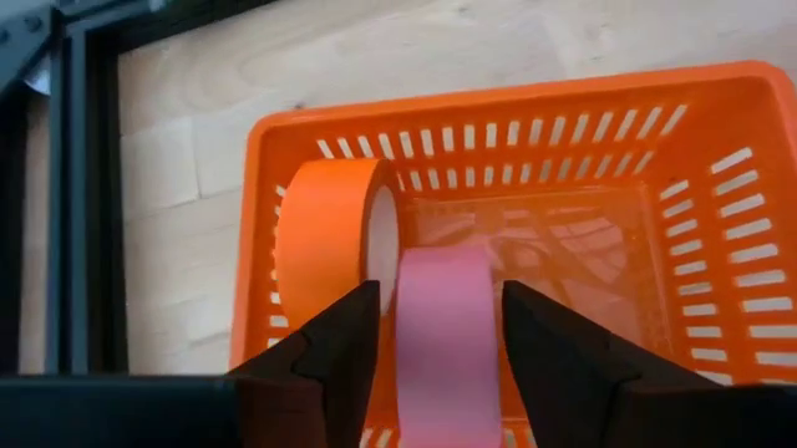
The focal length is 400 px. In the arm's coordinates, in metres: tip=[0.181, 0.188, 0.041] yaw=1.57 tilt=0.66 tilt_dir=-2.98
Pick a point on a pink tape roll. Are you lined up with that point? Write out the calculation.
Pink tape roll: at (446, 340)
Where the gripper would land if lowered vertically: (439, 298)
Offset right in the picture ≈ 0.002 m
Offset up in the picture ≈ -0.012 m
Picture right, in the arm's axes = (cos(yaw), sin(yaw)) = (cos(1.57), sin(1.57)) = (0.001, 1.000)
Picture up, in the arm's axes = (-sin(yaw), cos(yaw)) = (-1.000, 0.001)
Move = offset right × picture right + offset up × picture up = 0.002 × (0.001, 1.000) + (-0.012) × (-1.000, 0.001) = (0.012, 0.002) m
Goal = tip + move = (0.181, 0.188) + (0.012, 0.002) = (0.193, 0.190) m
Distance to move = √(0.012² + 0.002²) = 0.012 m
Lined up (within 0.02 m)? 0.012 < 0.02, so yes
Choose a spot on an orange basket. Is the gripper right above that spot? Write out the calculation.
Orange basket: at (615, 178)
Where the gripper would land if lowered vertically: (439, 298)
Offset right in the picture ≈ 0.069 m
Offset up in the picture ≈ 0.050 m
Picture right, in the arm's axes = (cos(yaw), sin(yaw)) = (cos(1.57), sin(1.57)) = (0.001, 1.000)
Picture up, in the arm's axes = (-sin(yaw), cos(yaw)) = (-1.000, 0.001)
Move = offset right × picture right + offset up × picture up = 0.069 × (0.001, 1.000) + 0.050 × (-1.000, 0.001) = (-0.050, 0.069) m
Goal = tip + move = (0.181, 0.188) + (-0.050, 0.069) = (0.131, 0.257) m
Distance to move = √((-0.050)² + 0.069²) = 0.085 m
Lined up (within 0.02 m)? 0.085 ≥ 0.02, so no
